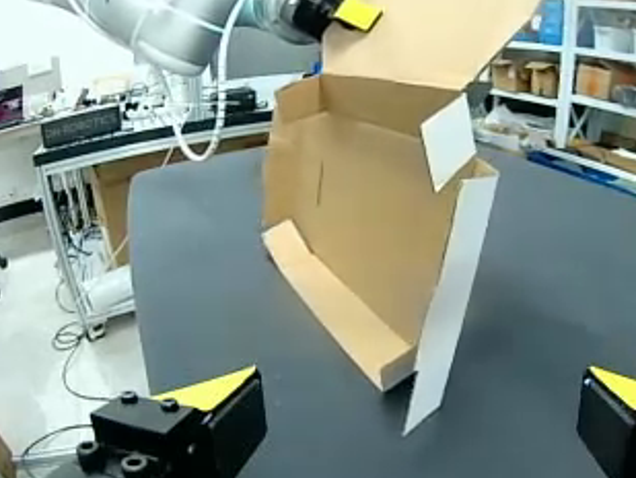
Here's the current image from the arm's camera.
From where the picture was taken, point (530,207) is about 0.54 m away.
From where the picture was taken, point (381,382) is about 0.26 m away.
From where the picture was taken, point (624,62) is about 2.18 m away.
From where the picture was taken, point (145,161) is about 1.49 m away.
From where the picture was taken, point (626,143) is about 2.56 m away.
